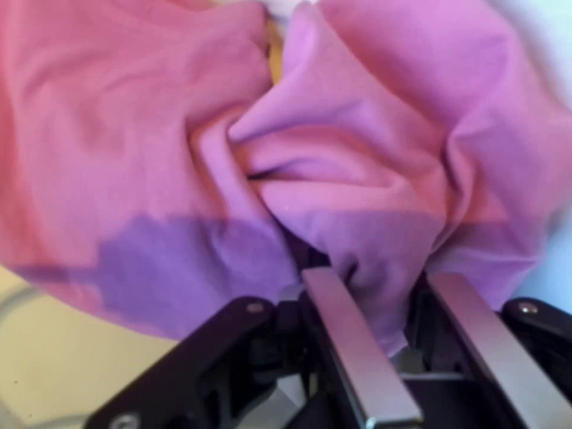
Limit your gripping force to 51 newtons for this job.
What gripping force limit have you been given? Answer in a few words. 51 newtons
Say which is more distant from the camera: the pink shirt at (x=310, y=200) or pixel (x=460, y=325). The pink shirt at (x=310, y=200)
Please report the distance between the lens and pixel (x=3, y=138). Approximately 178 mm
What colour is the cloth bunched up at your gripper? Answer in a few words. Pink
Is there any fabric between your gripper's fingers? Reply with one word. Yes
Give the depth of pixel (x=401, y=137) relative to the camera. Approximately 147 mm
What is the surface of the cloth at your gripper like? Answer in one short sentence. It is soft-looking and plain, with many folds and creases.
